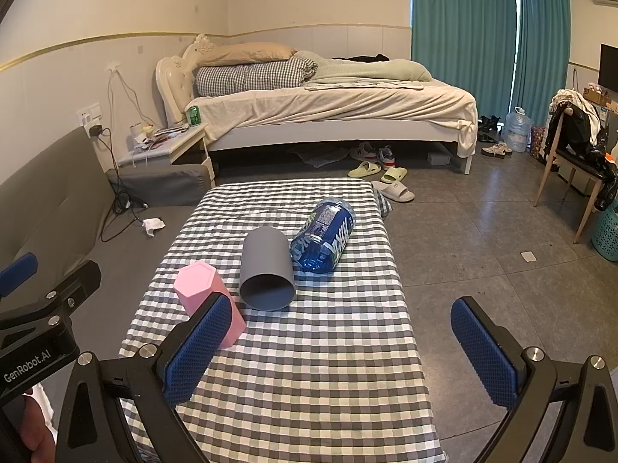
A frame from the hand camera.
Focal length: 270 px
Someone wants to drag the blue bottle to the pink box at (198,278). Do they drag it right or left in the picture? Left
With fingers that open to 3.4 centimeters, is the plain grey cup narrow enough for the gripper to close around it? Yes or no? No
Is the blue bottle thinner than 10 centimeters in width? Yes or no? Yes
Measured from the camera's view, what's the offset of the pink box at (198,278) from the plain grey cup at (267,282) in left/right, up/down and forward/back? Left 5.1 centimeters, up 2.4 centimeters, back 10.2 centimeters
